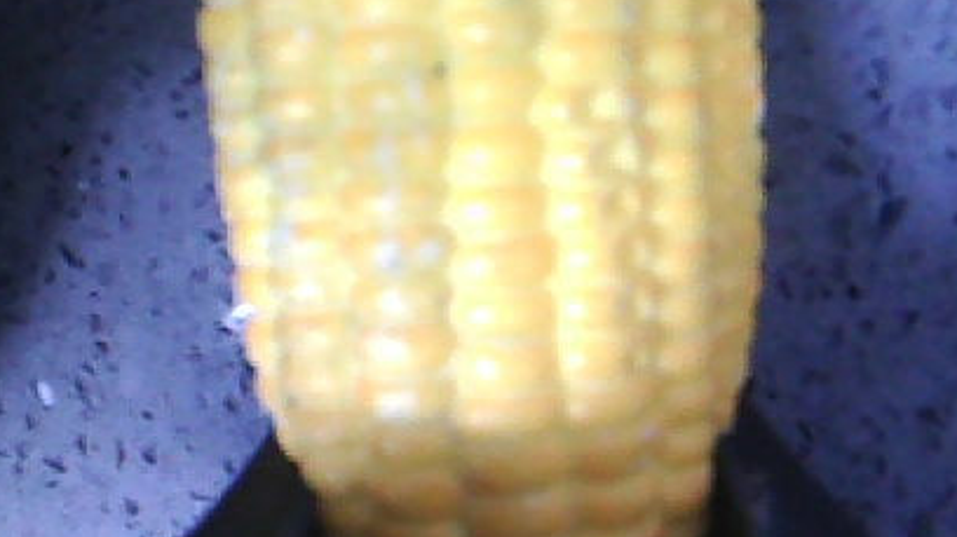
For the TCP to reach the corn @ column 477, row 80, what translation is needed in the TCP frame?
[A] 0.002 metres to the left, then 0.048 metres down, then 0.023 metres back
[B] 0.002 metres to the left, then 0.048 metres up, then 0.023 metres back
B
